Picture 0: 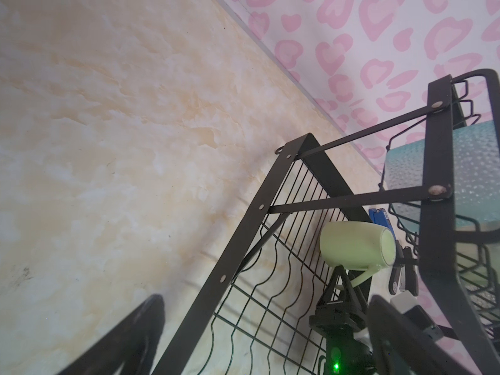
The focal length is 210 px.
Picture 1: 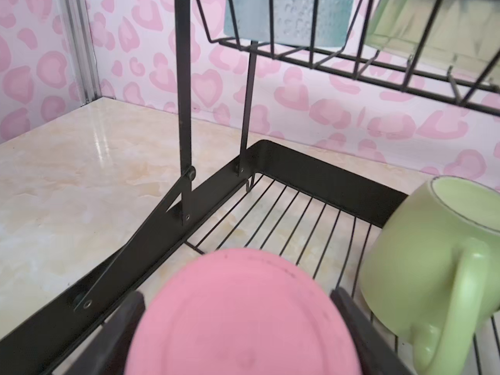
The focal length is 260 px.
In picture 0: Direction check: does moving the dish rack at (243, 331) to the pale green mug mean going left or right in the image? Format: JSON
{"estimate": "right"}

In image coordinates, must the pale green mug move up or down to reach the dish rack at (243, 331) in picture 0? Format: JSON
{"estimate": "down"}

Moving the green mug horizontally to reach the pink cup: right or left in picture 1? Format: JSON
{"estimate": "left"}

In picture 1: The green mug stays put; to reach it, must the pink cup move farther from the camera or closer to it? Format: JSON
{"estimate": "farther"}

